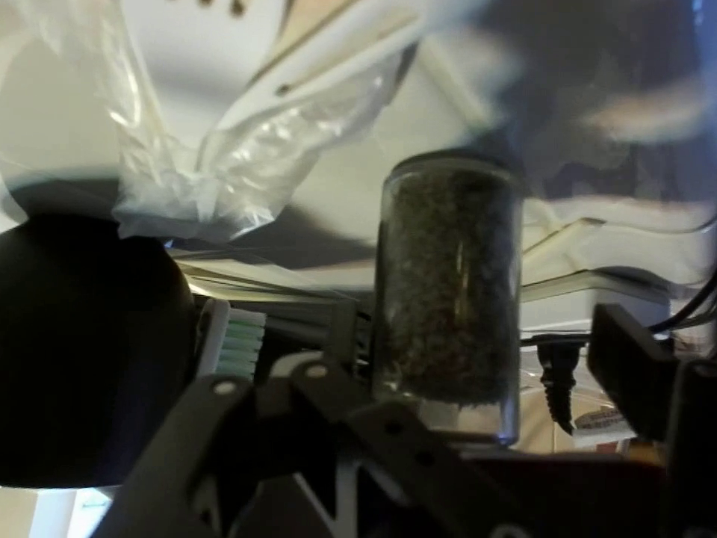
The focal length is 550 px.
lens-to-green-bristled brush at 237,339 distance: 286 mm.
the dark mug at 62,351 camera distance: 203 mm.
viewer distance to point 229,277: 321 mm.
